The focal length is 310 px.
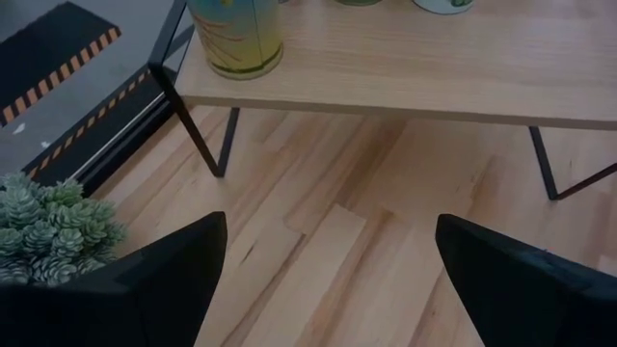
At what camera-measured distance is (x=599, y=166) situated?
0.385 m

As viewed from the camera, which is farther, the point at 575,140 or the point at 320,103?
the point at 575,140

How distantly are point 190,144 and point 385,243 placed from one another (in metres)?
0.272

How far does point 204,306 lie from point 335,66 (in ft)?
0.736

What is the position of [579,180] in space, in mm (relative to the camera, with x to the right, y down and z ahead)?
(329, 5, 376)

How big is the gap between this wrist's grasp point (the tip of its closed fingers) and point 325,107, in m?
0.159

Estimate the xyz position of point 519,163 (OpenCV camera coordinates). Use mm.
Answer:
(261, -16, 388)

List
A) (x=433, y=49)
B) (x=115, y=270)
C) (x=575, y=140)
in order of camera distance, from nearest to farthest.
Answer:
1. (x=115, y=270)
2. (x=433, y=49)
3. (x=575, y=140)

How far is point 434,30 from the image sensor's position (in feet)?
0.930

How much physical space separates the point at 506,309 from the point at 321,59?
0.237 metres

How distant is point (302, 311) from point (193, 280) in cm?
25.9

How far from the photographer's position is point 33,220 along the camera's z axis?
0.232 m

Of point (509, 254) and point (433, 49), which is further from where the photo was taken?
point (433, 49)

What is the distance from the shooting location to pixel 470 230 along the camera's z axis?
3.57 inches

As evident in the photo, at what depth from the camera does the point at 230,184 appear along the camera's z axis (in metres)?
0.378

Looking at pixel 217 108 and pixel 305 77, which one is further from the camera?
pixel 217 108

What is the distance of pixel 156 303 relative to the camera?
64 mm

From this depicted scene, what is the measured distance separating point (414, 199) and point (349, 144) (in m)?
0.105

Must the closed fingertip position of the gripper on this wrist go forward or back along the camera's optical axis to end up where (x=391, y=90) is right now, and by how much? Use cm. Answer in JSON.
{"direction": "forward", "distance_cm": 14.3}

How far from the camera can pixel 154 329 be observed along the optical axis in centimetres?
6.3

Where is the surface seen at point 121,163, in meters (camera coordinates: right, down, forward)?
(-0.238, -0.016, 0.390)

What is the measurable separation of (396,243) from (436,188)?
8.6cm

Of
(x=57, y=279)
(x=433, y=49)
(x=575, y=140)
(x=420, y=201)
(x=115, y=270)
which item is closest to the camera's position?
(x=115, y=270)

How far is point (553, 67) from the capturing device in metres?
0.261

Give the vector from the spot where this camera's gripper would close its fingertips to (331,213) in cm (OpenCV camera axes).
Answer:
(1.4, 2.4, 25.0)

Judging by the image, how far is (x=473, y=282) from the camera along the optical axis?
0.289ft

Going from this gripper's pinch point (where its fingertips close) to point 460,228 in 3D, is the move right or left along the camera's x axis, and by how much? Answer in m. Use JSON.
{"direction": "right", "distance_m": 0.035}
